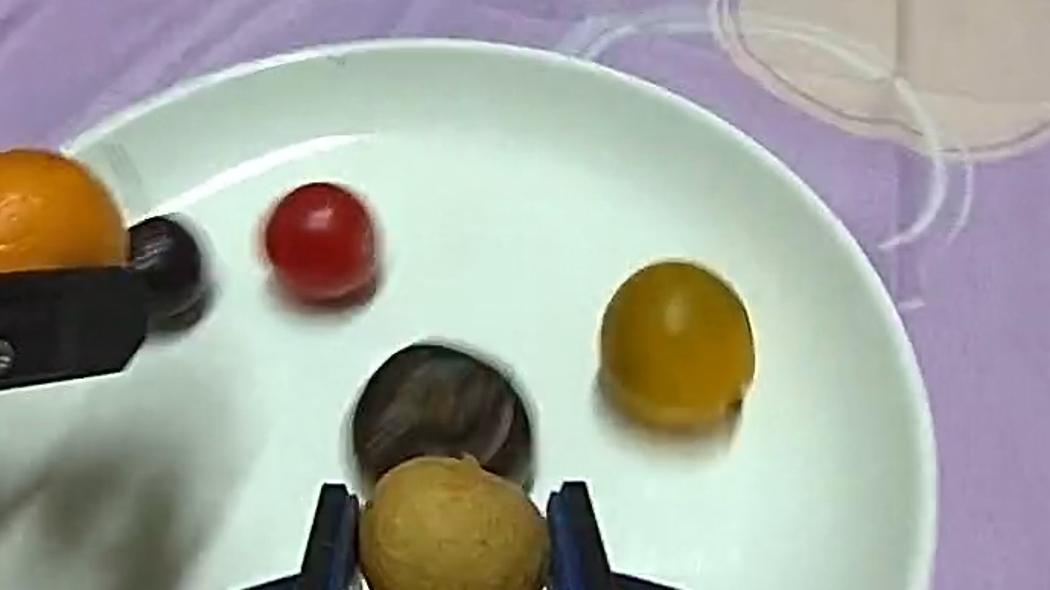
Suppose you trimmed away the right half of the picture. Would most of the red tomato at (x=317, y=241) remain?
yes
To make the red tomato at (x=317, y=241) as far from the camera as the small tan fruit at (x=452, y=543), which way would the red tomato at (x=317, y=241) need to move, away from the camera or toward the camera?
toward the camera
If the camera turned toward the red tomato at (x=317, y=241) and badly overshot, from which edge of the view would the red tomato at (x=317, y=241) leave, left or right?
right
Measuring distance in pixels from the image's bottom edge, which of the red tomato at (x=317, y=241) or the dark round fruit at (x=435, y=399) is closer?
the dark round fruit
